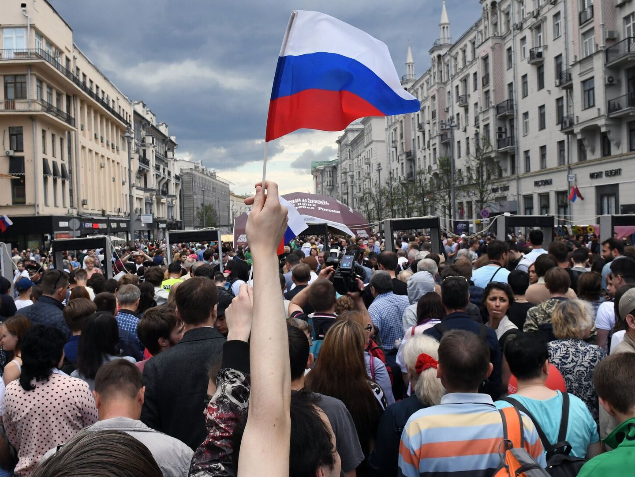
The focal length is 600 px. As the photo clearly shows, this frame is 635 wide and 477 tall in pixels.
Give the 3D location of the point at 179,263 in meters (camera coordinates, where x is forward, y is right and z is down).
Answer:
(9.84, -2.30, 0.42)

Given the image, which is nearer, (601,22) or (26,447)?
(26,447)

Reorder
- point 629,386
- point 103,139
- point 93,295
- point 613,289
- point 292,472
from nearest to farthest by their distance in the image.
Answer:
point 292,472
point 629,386
point 613,289
point 93,295
point 103,139

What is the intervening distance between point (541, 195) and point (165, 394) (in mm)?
43445

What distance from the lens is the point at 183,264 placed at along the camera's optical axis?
43.6ft

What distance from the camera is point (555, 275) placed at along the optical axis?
585 cm

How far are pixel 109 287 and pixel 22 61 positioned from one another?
41235 mm

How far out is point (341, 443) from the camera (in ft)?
10.2

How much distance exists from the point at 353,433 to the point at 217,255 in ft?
52.6

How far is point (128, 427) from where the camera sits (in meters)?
2.77

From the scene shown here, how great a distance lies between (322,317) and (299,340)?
2.58 metres

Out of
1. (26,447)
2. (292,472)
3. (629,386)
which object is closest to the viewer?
(292,472)

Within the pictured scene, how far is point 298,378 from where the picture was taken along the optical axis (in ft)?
9.87

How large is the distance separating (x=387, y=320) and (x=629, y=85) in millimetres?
32339

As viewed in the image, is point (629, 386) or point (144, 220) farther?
point (144, 220)

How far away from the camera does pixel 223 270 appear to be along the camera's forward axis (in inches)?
579

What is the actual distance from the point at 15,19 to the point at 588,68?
1580 inches

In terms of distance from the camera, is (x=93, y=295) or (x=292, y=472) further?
(x=93, y=295)

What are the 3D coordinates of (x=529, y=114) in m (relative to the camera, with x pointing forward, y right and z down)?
(44.10, 15.33, -9.00)

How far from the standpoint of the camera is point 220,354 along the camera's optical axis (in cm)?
307

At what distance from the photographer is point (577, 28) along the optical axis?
119 feet

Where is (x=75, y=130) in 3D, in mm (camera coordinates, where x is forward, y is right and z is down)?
(50766, -20976, -9348)

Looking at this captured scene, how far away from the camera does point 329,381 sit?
388 centimetres
